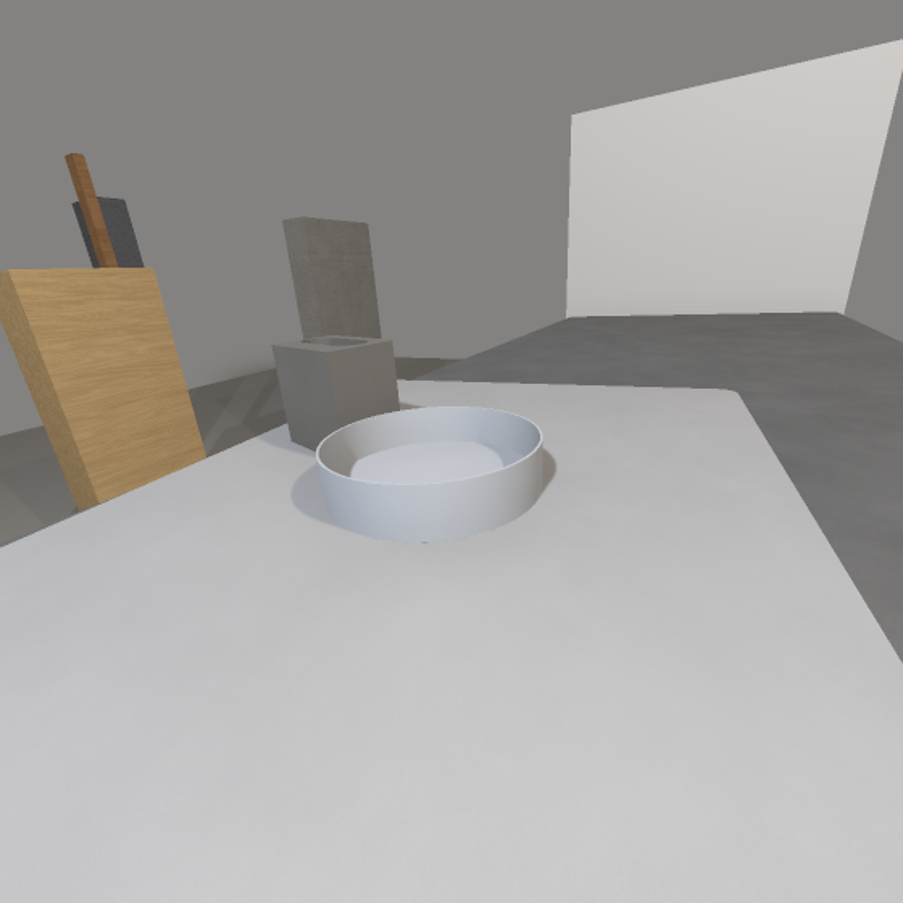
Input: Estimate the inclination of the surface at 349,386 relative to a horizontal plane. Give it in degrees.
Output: 90
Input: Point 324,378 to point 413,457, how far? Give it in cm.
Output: 7.5
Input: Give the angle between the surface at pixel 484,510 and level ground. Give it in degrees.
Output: 90
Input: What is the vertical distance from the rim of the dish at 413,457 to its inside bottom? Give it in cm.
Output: 2.5
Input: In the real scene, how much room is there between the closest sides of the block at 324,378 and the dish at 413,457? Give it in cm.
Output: 0.7
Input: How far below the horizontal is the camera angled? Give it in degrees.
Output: 21
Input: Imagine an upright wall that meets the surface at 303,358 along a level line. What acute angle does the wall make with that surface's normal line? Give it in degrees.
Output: 90
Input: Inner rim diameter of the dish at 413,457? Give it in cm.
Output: 12.1
